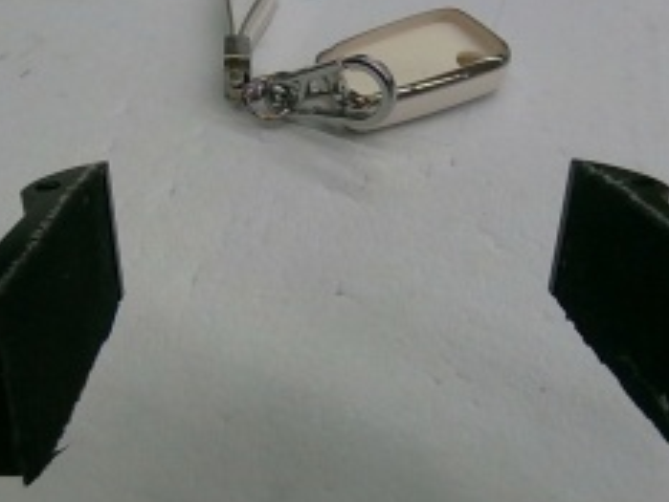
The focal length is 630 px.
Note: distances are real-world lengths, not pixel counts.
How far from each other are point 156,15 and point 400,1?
0.329ft

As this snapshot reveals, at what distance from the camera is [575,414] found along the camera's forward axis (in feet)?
0.478

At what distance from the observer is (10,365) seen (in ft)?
0.226

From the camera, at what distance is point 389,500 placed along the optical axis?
129 mm

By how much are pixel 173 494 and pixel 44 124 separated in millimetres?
127

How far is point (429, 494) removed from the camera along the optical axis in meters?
0.131

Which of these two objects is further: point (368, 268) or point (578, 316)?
point (368, 268)

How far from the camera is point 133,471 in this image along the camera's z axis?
0.126m

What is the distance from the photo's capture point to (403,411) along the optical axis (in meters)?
0.142

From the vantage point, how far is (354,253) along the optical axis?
0.558 feet

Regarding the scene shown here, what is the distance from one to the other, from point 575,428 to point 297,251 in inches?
3.10

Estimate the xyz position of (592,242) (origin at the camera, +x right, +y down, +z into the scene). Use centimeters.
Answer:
(4.0, -0.1, 10.0)

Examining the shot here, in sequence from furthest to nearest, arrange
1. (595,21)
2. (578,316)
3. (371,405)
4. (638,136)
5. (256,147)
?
(595,21), (638,136), (256,147), (371,405), (578,316)

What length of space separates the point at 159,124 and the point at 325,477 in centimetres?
12.3

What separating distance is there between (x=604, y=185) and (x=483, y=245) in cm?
8.0

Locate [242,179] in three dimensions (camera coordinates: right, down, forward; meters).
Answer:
(-0.028, -0.021, 0.184)

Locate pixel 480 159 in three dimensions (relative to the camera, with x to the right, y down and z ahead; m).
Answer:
(0.046, -0.029, 0.200)

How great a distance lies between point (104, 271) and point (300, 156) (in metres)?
0.103

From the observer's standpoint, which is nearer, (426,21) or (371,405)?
(371,405)

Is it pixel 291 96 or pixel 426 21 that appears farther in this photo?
pixel 426 21

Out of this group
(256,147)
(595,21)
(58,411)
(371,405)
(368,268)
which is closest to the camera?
(58,411)

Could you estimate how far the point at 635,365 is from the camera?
0.300 ft

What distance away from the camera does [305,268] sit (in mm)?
165
